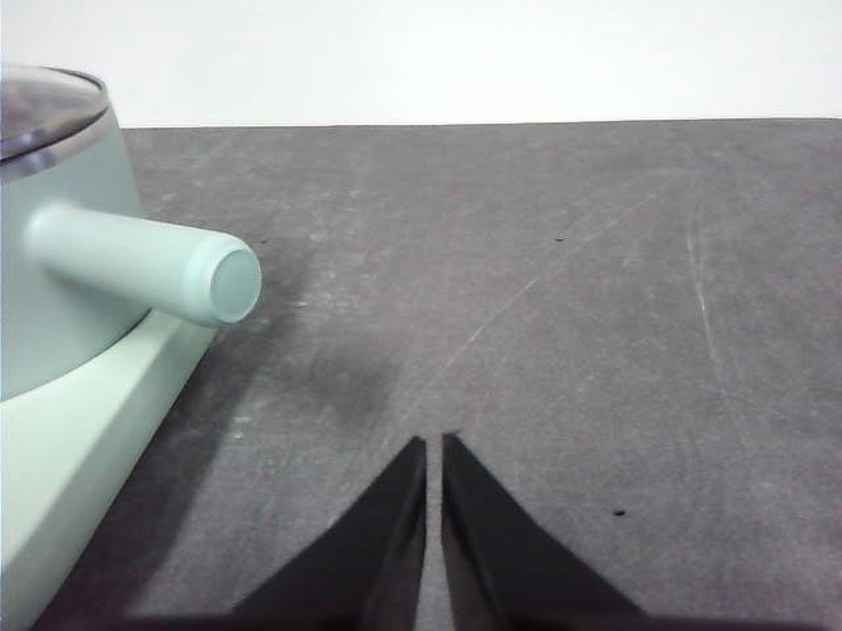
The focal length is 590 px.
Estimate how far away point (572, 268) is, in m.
0.409
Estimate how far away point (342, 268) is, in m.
0.417
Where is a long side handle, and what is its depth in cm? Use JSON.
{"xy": [138, 263], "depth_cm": 19.3}
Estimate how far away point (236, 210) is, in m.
0.499
